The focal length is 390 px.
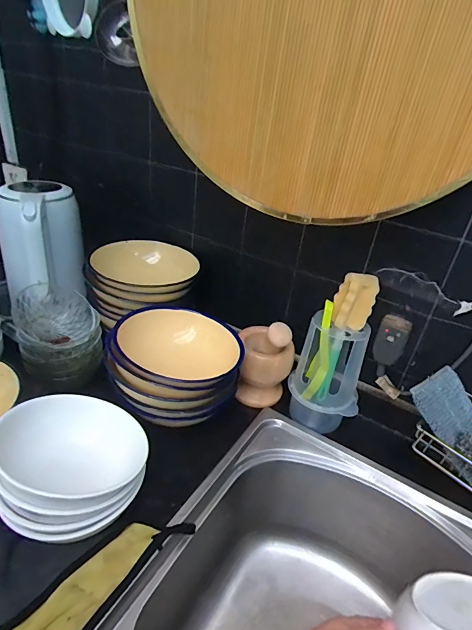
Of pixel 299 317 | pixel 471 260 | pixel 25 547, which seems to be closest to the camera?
pixel 25 547

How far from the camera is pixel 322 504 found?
0.628 meters

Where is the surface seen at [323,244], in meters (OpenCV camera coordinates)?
(0.137, -0.111, 0.605)

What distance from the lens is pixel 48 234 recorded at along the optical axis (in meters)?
0.672

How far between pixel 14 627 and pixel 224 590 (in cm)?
29.8

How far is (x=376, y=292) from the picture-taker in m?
0.548

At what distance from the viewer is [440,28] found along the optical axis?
0.356 m

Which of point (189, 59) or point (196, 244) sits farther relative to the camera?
point (196, 244)

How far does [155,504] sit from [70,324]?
324mm

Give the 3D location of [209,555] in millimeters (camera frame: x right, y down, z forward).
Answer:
(-41, 369, 591)

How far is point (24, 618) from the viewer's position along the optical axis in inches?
14.65

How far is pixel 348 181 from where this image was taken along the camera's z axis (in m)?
0.441

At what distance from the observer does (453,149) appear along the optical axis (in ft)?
1.296

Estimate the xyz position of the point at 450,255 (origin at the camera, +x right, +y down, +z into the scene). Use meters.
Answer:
(0.290, -0.081, 0.522)

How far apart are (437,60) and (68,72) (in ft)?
2.296

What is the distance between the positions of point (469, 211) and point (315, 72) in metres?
0.260

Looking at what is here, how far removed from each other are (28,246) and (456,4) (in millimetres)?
660

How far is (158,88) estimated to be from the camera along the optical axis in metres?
0.469

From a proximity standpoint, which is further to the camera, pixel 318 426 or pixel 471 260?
pixel 318 426

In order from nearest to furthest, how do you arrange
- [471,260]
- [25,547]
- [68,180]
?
[25,547] < [471,260] < [68,180]

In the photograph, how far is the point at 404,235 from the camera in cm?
53.9

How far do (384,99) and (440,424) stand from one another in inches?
14.23

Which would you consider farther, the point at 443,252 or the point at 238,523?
the point at 238,523
